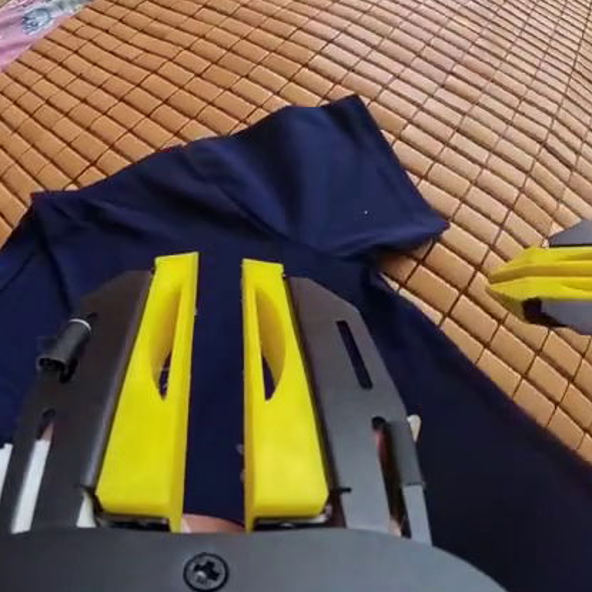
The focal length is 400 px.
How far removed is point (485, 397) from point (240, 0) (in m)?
0.463

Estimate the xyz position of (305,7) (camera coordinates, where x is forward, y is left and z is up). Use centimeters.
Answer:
(38.0, -2.3, 31.8)

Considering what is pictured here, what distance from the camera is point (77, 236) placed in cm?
27.8

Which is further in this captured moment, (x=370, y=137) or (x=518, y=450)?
(x=370, y=137)

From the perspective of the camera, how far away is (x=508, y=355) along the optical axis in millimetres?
279

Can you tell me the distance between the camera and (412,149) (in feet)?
1.076

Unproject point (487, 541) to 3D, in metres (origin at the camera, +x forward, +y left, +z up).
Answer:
(0.236, -0.136, -0.167)

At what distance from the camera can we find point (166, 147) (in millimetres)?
319

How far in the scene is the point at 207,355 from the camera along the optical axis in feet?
0.868

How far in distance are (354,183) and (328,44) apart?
175 mm

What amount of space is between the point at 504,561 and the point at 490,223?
253 mm

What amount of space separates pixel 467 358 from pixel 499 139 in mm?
209

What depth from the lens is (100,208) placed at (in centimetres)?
28.0

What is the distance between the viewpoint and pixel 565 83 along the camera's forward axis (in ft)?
1.205

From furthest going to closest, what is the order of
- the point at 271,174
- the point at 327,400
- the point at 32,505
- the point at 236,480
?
the point at 271,174 → the point at 236,480 → the point at 327,400 → the point at 32,505

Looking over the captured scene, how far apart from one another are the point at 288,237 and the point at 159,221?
9.8 cm

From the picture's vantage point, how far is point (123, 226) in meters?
0.282

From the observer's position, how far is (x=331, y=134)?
0.320m

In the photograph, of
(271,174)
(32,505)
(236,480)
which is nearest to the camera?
(32,505)

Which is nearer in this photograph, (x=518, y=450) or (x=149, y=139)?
(x=518, y=450)

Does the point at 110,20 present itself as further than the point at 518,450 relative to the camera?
Yes

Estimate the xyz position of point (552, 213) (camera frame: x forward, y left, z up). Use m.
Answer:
(0.316, -0.229, 0.066)

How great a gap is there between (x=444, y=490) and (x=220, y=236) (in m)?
0.236
